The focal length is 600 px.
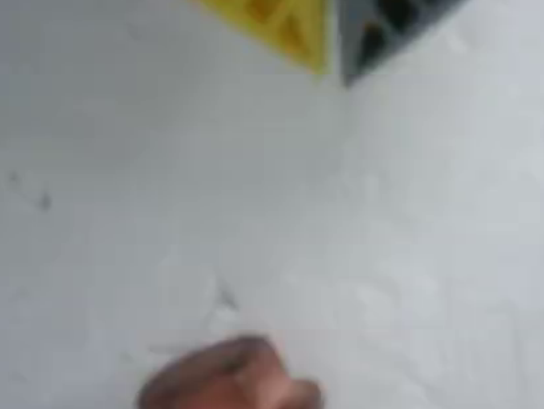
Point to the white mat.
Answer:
(540,280)

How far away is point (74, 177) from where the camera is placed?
160 mm

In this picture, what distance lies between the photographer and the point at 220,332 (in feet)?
0.497

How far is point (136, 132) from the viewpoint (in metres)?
0.159

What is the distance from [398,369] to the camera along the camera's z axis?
14.5cm
